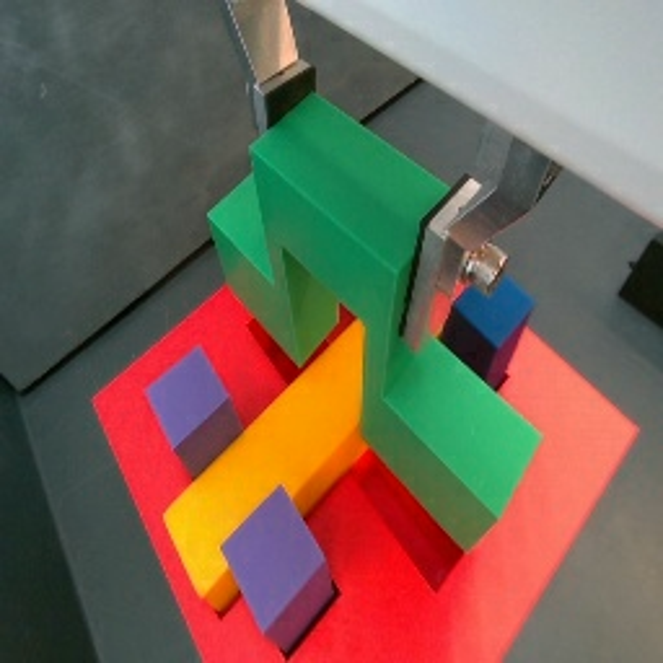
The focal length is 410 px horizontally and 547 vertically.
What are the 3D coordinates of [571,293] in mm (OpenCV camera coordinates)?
(203, -25, 330)

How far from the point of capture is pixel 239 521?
0.619 feet

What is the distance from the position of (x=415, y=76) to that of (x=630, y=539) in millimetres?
396

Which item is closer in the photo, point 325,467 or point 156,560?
point 325,467

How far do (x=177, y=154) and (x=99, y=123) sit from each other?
0.205ft

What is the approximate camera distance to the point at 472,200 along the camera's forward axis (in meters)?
0.11

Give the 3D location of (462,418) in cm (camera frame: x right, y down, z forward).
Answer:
(5.5, 2.5, 16.0)

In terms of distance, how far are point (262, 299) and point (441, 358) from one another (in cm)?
9.4

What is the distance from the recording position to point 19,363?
0.32 m

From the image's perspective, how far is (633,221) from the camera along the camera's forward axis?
35.8 centimetres

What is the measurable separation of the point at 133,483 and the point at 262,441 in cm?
8.4

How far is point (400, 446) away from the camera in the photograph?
0.18 meters

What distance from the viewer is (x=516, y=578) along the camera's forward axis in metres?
0.19

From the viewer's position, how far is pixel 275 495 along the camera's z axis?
0.533 ft

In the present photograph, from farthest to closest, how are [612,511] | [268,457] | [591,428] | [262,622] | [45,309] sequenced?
[45,309] > [612,511] > [591,428] > [268,457] > [262,622]

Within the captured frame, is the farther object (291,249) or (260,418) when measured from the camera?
(260,418)

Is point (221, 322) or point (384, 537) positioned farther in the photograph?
point (221, 322)

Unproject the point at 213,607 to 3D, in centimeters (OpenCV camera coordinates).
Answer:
(-5.3, 9.8, 19.3)

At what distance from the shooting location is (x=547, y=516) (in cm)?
20.5

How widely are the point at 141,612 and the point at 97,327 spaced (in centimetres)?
18.2

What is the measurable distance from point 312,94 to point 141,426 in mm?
178

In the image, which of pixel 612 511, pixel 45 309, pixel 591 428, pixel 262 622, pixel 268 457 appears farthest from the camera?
pixel 45 309

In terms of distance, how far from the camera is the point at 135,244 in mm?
352
